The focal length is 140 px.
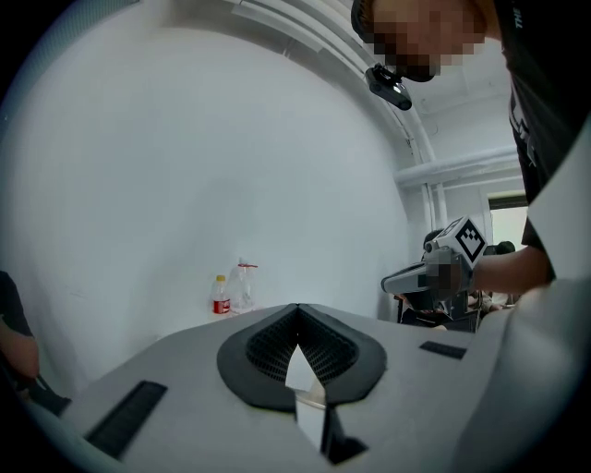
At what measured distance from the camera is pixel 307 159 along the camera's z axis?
69.0 cm

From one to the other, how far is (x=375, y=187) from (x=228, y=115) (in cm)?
120.7

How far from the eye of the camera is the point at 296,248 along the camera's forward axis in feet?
2.058

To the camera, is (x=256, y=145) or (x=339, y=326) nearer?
(x=339, y=326)

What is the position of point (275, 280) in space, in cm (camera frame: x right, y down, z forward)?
(-8.4, 18.3, 56.2)

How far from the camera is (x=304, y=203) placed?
66.3 cm

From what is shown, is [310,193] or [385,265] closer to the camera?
[310,193]

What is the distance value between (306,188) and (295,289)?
1.598 ft

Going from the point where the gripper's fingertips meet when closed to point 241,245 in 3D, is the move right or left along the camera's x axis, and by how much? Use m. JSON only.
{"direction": "left", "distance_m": 0.208}

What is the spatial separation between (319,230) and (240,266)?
0.423 meters

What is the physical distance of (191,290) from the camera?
388 mm

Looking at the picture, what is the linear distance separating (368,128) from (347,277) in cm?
159.3

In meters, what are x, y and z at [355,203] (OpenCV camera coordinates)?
(0.419, -0.228, 0.916)

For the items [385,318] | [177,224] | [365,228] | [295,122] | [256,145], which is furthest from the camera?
[385,318]

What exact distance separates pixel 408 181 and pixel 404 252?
91.0 centimetres

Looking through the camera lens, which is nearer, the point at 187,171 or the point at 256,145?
the point at 187,171

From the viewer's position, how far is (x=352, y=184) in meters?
0.909

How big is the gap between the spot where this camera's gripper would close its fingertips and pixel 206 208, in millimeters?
474

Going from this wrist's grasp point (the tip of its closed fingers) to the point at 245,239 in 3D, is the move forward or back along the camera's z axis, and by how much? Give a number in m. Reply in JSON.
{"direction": "forward", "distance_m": 0.392}

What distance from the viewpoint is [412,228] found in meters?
1.655

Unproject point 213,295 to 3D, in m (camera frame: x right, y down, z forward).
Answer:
(-0.278, 0.200, 0.414)

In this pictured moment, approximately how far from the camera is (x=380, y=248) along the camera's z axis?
111.0cm

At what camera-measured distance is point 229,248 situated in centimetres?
46.9

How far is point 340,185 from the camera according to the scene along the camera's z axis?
0.830 meters

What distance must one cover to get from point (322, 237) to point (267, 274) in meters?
0.342

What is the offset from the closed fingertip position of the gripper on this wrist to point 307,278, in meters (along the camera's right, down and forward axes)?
(0.046, 0.150, 0.543)

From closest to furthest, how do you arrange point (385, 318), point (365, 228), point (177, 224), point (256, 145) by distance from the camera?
point (177, 224) → point (256, 145) → point (365, 228) → point (385, 318)
